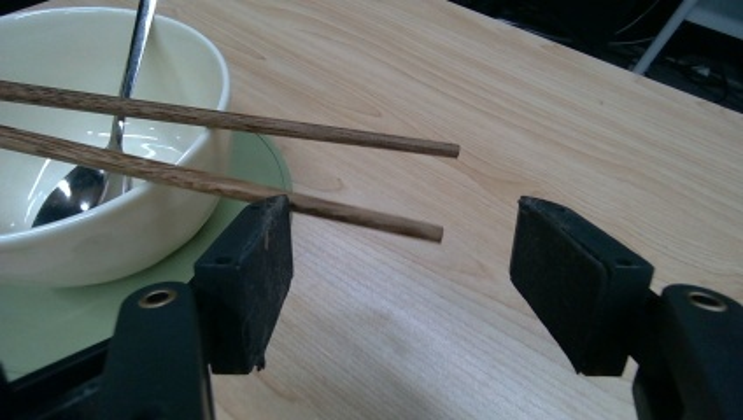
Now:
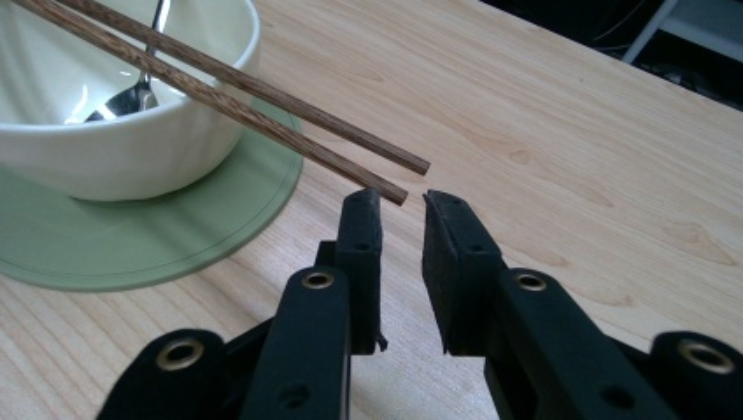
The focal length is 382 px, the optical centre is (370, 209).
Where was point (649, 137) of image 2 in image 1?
[680, 167]
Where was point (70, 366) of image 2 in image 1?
out of view
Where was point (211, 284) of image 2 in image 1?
hidden
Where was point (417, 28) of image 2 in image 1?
[420, 52]
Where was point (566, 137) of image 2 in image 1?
[586, 172]
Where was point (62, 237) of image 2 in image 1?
[26, 322]
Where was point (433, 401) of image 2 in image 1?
out of view
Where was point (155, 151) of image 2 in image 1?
[108, 246]
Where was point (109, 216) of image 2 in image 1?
[79, 294]
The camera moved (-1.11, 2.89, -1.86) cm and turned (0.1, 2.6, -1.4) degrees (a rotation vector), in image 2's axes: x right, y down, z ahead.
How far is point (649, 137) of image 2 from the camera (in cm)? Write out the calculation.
Same point in image 1: (680, 167)
Lens distortion: small
With the camera's turn undone = (680, 167) rotated by (-0.1, -2.6, 1.4) degrees = (653, 176)
Shift in y = 176 - 137 = 39 px
Pixels from centre = 176 - 209 = -33 px
Depth = (focal length · move down - pixels from centre · move ahead) / shift = (382 · 2.89 - (-33) · (-1.86)) / 39 = (1103.98 - 61.38) / 39 = 1042.6 / 39 = 26.7 cm
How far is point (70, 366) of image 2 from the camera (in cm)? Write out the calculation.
Same point in image 1: out of view, so can't triangulate
Estimated depth ≈ 13.4 cm
